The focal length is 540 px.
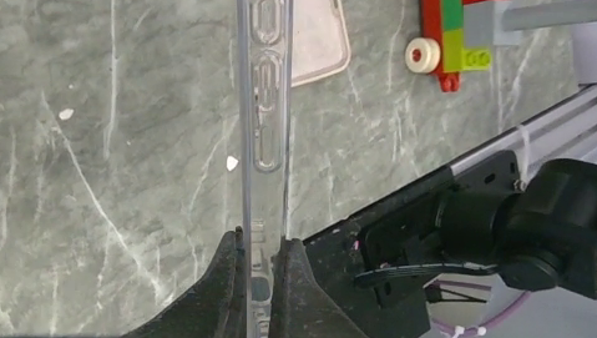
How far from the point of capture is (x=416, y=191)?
45.2 centimetres

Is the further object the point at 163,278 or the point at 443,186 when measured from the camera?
the point at 443,186

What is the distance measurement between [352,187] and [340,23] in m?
0.123

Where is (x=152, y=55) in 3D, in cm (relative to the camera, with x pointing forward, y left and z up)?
(32.4, 8.8, 6.8)

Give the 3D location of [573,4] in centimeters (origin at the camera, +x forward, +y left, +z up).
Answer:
(34.6, -17.6, 10.5)

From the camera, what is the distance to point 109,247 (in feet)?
1.027

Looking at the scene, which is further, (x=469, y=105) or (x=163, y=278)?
(x=469, y=105)

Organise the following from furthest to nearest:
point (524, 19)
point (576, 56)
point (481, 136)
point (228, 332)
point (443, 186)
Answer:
1. point (576, 56)
2. point (481, 136)
3. point (443, 186)
4. point (524, 19)
5. point (228, 332)

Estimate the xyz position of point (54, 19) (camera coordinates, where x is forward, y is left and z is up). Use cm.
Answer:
(29.3, 13.3, 8.1)

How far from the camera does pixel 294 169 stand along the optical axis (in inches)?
15.15

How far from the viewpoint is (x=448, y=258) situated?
44.8 centimetres

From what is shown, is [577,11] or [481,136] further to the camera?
[481,136]

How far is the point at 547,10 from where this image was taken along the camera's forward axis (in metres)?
0.361

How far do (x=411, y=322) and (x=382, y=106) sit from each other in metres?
0.183

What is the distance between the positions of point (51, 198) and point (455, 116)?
1.109ft

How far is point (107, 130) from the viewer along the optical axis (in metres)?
0.311

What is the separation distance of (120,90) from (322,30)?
15.3cm

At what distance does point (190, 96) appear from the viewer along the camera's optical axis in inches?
13.33

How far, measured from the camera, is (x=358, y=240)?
41.6 cm

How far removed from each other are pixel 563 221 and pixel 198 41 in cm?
26.0

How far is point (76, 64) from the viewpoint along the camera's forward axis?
0.300 m

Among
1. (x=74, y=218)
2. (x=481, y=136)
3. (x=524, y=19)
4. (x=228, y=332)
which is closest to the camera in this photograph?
(x=228, y=332)

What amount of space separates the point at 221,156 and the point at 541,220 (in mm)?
215
